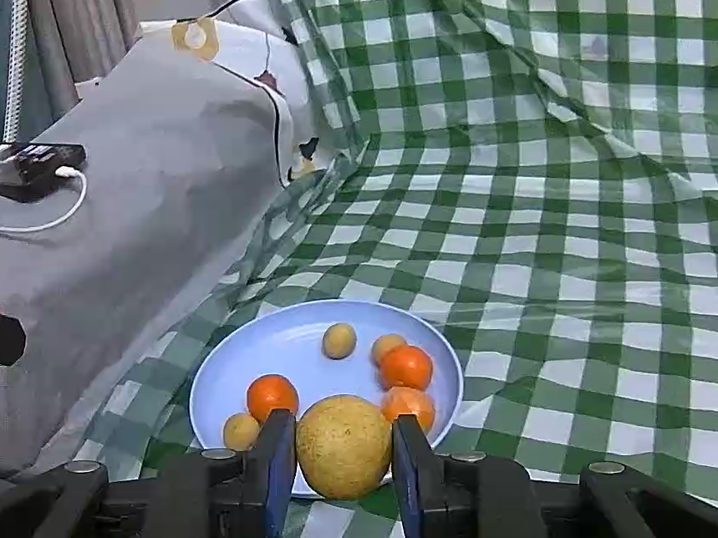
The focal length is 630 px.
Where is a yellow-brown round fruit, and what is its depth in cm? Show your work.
Pixel: (343, 435)
Opposite edges: (343, 395), (343, 499)
Size in the image = 499 - 395 = 104 px
Real size ≈ 2.3 cm
Depth = focal length * real size / size in the image = 630 * 2.3 / 104 = 13.9 cm
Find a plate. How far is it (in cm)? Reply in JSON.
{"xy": [282, 341], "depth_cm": 51.0}
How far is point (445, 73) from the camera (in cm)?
73.3
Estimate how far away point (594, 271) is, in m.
0.541
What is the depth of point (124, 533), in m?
0.088
